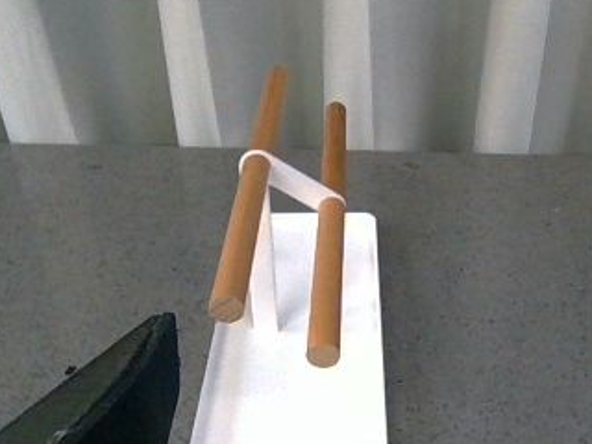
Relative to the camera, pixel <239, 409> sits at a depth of 444mm.
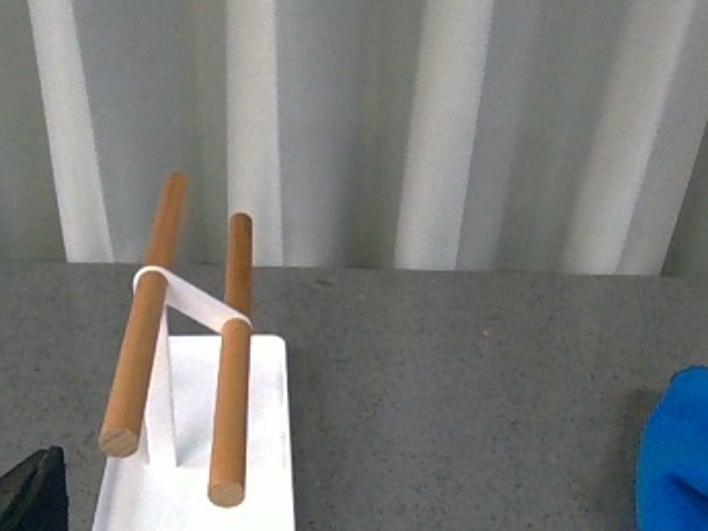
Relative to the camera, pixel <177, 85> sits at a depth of 660mm.
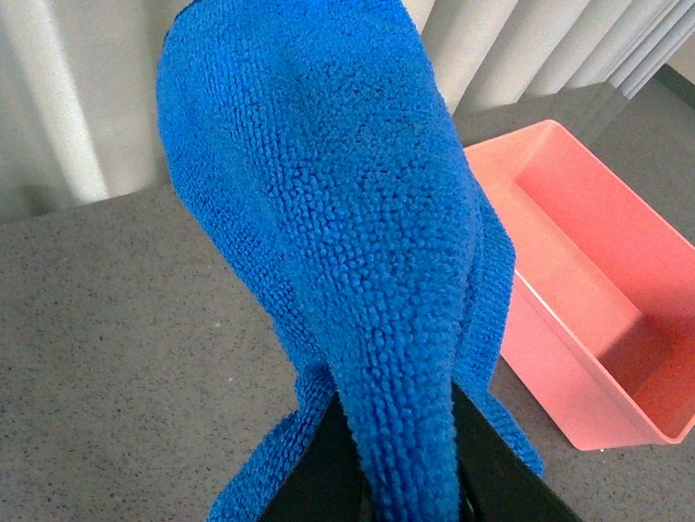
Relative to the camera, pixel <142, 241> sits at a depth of 439mm.
